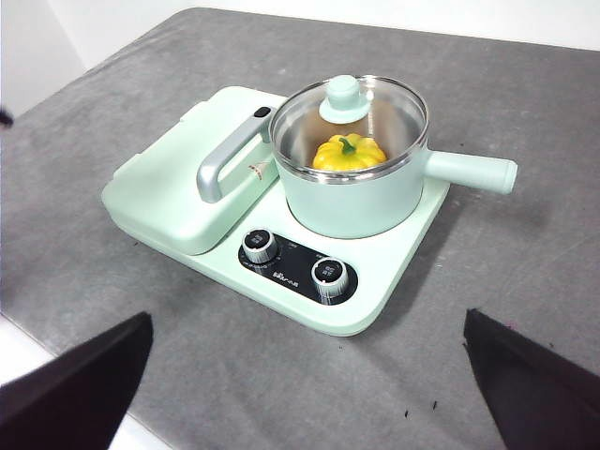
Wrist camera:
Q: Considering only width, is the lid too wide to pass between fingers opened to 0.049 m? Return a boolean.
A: True
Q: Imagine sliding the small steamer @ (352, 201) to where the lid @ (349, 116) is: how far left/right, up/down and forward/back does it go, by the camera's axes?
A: 0.002 m left; 0.080 m up; 0.005 m forward
